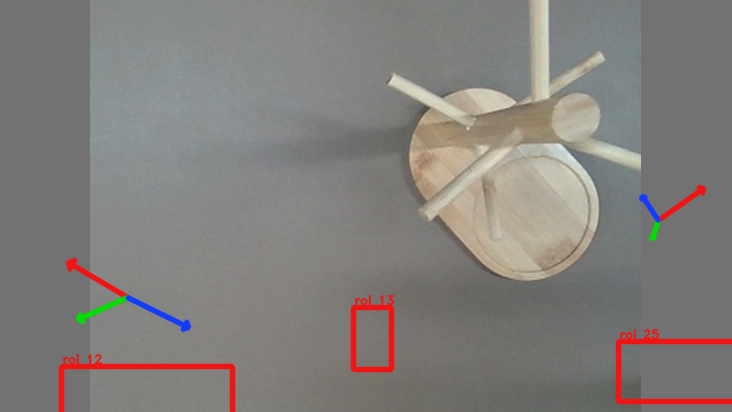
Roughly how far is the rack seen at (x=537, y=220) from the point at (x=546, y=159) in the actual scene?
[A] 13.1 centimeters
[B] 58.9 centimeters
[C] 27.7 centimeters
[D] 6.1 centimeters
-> [D] 6.1 centimeters
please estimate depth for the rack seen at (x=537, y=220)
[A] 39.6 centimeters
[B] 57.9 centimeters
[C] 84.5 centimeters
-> [B] 57.9 centimeters
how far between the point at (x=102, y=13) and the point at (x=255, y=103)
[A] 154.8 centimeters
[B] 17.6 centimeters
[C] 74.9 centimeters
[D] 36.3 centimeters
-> [B] 17.6 centimeters
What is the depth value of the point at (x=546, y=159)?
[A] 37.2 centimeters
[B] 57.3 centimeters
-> [B] 57.3 centimeters
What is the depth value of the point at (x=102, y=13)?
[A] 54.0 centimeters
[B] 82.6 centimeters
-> [A] 54.0 centimeters
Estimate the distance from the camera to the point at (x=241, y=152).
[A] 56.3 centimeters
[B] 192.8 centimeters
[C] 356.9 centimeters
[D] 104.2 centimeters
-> [A] 56.3 centimeters
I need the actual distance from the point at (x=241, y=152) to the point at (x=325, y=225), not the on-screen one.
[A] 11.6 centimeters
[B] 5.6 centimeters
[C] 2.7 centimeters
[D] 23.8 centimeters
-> [A] 11.6 centimeters
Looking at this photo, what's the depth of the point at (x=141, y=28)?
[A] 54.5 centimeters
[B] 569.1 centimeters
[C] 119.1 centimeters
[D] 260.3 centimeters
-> [A] 54.5 centimeters
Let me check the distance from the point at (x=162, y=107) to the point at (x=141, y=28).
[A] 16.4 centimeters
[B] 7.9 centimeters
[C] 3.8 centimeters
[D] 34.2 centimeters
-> [B] 7.9 centimeters
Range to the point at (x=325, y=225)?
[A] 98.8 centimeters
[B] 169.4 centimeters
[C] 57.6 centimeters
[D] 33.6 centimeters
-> [C] 57.6 centimeters
